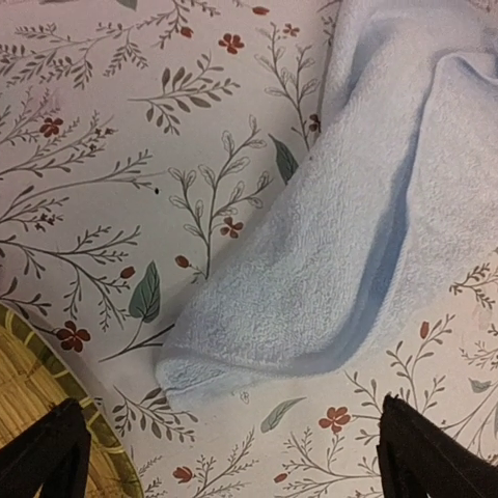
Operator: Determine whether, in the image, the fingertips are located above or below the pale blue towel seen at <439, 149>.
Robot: below
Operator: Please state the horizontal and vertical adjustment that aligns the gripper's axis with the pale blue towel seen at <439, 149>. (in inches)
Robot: 5.8 in to the right, then 2.1 in up
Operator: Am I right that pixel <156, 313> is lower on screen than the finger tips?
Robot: no
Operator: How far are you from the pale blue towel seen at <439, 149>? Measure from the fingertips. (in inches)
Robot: roughly 9.0 in
